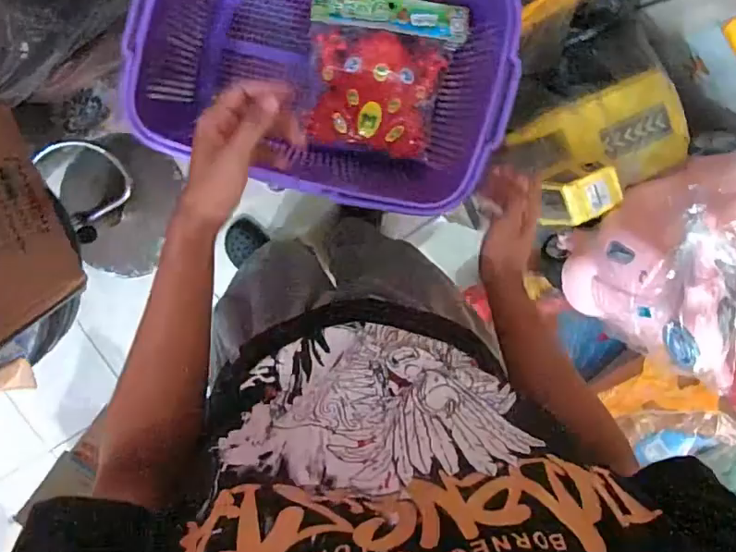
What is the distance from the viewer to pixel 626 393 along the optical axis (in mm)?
1065

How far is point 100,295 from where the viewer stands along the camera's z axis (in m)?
1.446

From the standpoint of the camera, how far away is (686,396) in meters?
1.019

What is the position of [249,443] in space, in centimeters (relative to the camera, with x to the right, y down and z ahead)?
(-7.9, 11.5, 37.3)

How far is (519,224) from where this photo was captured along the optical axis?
587 millimetres

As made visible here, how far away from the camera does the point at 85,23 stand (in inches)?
34.46

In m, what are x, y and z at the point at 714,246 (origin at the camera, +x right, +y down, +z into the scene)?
(0.525, -0.035, 0.747)

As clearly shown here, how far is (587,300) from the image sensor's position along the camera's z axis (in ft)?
3.462

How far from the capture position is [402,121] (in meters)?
0.687

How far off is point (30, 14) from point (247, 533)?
0.940 metres

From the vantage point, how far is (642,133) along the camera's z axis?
0.998 metres

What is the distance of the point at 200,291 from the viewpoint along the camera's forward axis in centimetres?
46.2

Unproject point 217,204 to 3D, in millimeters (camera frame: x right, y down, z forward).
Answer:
(-118, -56, 435)
